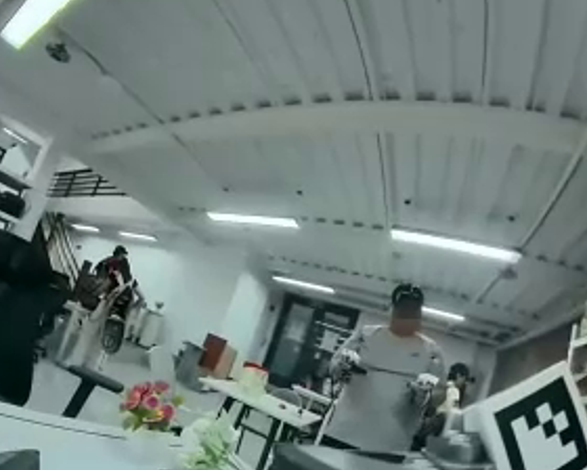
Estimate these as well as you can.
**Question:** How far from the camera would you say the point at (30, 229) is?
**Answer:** 2.69 meters

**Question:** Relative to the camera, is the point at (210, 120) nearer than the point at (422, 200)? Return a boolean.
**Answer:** True

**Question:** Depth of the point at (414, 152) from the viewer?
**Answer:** 2.86 meters

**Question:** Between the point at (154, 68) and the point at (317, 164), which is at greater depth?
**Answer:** The point at (317, 164)

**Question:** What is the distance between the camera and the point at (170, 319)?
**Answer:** 4.70 meters

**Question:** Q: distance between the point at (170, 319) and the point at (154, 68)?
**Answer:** 3.71 meters

